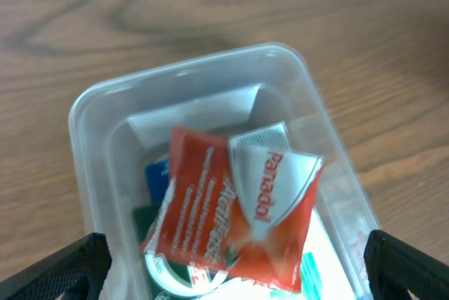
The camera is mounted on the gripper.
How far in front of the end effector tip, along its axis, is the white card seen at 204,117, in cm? It's 12.7 cm.
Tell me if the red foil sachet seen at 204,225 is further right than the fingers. No
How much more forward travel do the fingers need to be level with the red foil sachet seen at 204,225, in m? Roughly 0.043 m.
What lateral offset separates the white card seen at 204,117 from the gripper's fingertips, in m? Best guess: 0.020 m to the left.
